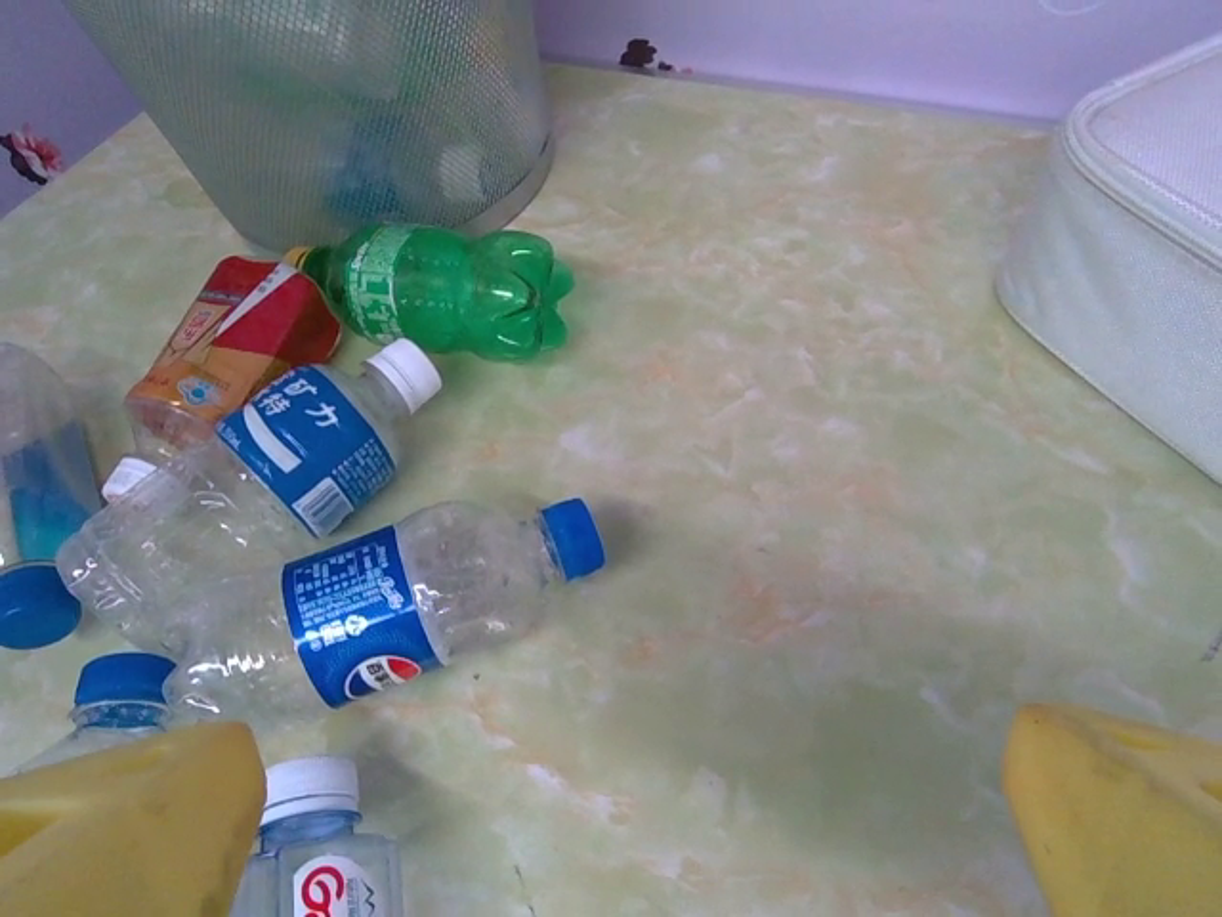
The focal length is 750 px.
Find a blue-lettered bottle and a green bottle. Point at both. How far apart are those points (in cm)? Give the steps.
Blue-lettered bottle: at (308, 453), depth ≈ 29.5 cm
Green bottle: at (434, 287), depth ≈ 34.6 cm
Gap in the image plane ≈ 8.6 cm
Depth gap = 34.6 − 29.5 = 5.1 cm
Total distance = √(gap in the image plane² + depth gap²) = √(8.6² + 5.1²) = 10.0 cm
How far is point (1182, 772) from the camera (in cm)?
7.0
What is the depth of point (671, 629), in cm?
29.3
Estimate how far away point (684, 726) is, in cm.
27.2
